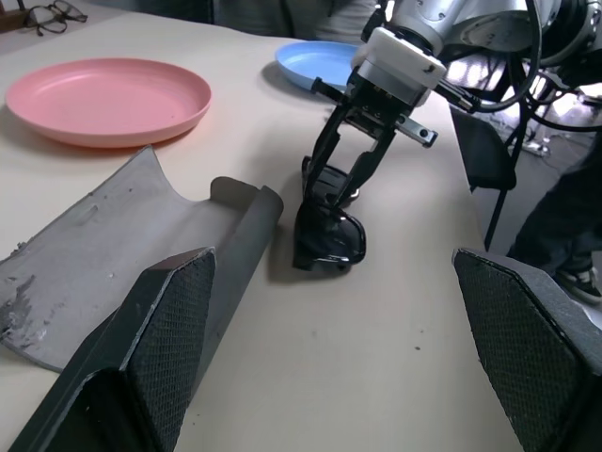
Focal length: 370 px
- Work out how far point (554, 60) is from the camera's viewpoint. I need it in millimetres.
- 319 millimetres
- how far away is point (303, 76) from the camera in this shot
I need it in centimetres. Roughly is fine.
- 48 centimetres
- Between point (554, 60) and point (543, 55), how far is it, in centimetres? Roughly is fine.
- 1 centimetre
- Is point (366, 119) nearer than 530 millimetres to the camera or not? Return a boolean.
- true
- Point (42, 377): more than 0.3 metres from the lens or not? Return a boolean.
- false
